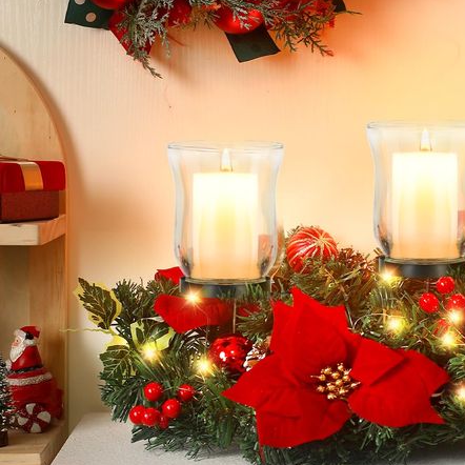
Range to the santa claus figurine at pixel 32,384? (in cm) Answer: 124.0 cm.
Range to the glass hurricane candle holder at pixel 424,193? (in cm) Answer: 114.3 cm.
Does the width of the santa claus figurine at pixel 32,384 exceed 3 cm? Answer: Yes.
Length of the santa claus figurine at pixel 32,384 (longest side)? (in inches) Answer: 4.0 in.
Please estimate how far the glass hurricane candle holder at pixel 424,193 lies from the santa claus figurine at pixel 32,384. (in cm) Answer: 43.1 cm.
